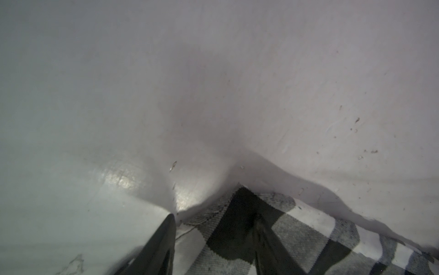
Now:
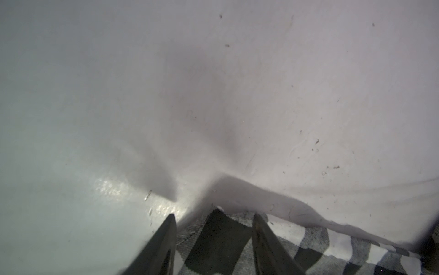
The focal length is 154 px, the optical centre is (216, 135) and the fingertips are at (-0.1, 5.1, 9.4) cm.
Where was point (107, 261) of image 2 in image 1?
[126, 235]
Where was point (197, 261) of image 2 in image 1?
[220, 242]
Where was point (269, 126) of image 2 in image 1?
[307, 98]
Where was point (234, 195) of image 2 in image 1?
[262, 174]
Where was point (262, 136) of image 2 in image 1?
[298, 109]
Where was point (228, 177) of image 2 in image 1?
[256, 155]
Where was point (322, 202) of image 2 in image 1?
[354, 190]
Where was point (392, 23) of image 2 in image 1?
out of view
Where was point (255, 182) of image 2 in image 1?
[286, 162]
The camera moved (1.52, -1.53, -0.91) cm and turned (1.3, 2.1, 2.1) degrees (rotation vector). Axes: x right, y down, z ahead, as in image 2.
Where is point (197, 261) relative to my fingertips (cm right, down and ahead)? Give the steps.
Same point in image 1: (220, 242)
Lens distortion: small
Without the rotation = (220, 242) rotated by (-1.3, -2.1, -2.1) degrees = (218, 247)
Shift in x = 218 − 197 = 21 px
Pixels from centre = 218 − 216 = 2 px
Depth = (focal length × move right − pixels from centre × move ahead) ÷ shift = (154 × 1.52 − 2 × (-0.91)) ÷ 21 = (234.08 − (-1.82)) ÷ 21 = 235.9 ÷ 21 = 11.2 cm
Right of the camera ≈ -1.4 cm
Down from the camera ≈ 8.6 cm
From the fingertips = (right, down, depth) − fingertips = (-1.4, 8.6, 11.2) − (-0.1, 5.1, 9.4) = (-1.3, 3.5, 1.8) cm
Would the fingertips close on that exact spot? no
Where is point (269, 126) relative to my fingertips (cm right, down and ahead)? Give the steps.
Same point in image 1: (307, 98)
Lens distortion: small
Without the rotation = (307, 98) rotated by (-1.3, -2.1, -2.1) degrees = (298, 99)
Shift in x = 298 − 269 = 29 px
Pixels from centre = 298 − 216 = 82 px
Depth = (focal length × move right − pixels from centre × move ahead) ÷ shift = (154 × 1.52 − 82 × (-0.91)) ÷ 29 = (234.08 − (-74.62)) ÷ 29 = 308.7 ÷ 29 = 10.6 cm
Right of the camera = (x − centre x) × depth ÷ focal length = (269 − 216) × 10.6 ÷ 154 = 3.6 cm
Down from the camera = (y − centre y) × depth ÷ focal length = (126 − 135) × 10.6 ÷ 154 = -0.6 cm
From the fingertips = (right, down, depth) − fingertips = (3.6, -0.6, 10.6) − (-0.1, 5.1, 9.4) = (3.7, -5.7, 1.2) cm
Would the fingertips close on that exact spot? no
